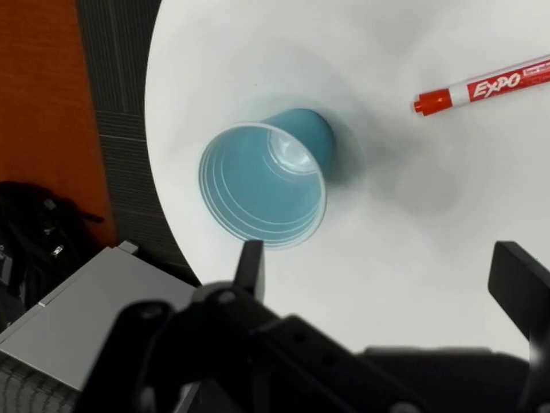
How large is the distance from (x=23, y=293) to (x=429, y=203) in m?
1.364

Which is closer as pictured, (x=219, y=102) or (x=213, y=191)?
(x=213, y=191)

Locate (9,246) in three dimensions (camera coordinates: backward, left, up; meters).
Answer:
(-1.321, 0.803, -0.123)

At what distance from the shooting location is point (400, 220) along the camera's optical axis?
0.394 meters

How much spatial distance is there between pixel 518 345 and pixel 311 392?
1.392 feet

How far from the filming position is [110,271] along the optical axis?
1.239 metres

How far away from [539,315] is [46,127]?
56.31 inches

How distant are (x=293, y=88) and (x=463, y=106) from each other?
0.470 feet

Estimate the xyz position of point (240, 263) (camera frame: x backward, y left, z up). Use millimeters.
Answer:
(-138, 11, -19)

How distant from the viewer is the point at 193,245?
478 mm

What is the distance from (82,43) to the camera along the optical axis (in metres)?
1.155

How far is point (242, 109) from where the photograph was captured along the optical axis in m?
0.391

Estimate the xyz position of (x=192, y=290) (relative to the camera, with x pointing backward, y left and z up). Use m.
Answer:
(-1.303, 0.252, -0.257)

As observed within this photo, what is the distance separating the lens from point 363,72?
0.346 m

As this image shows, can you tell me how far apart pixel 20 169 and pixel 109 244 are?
1.199ft

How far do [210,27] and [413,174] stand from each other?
0.219 meters

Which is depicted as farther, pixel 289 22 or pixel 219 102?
pixel 219 102

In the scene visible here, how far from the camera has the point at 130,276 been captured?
1.256m

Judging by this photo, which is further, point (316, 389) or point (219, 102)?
point (219, 102)

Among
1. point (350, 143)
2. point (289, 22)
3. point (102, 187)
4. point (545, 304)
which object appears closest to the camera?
point (545, 304)

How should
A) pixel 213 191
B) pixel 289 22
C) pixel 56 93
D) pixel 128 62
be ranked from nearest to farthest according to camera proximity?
pixel 213 191 < pixel 289 22 < pixel 128 62 < pixel 56 93

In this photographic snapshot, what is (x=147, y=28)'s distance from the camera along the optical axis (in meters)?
1.091

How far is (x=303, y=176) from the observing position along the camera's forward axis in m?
0.396
